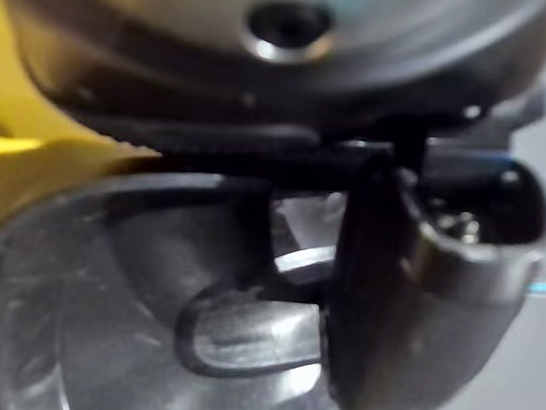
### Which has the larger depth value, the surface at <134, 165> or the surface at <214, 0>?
the surface at <134, 165>

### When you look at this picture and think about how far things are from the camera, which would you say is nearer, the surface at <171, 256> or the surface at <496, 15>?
the surface at <496, 15>

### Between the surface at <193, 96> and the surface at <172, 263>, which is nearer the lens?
the surface at <193, 96>

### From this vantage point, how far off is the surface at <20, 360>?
8.1 centimetres

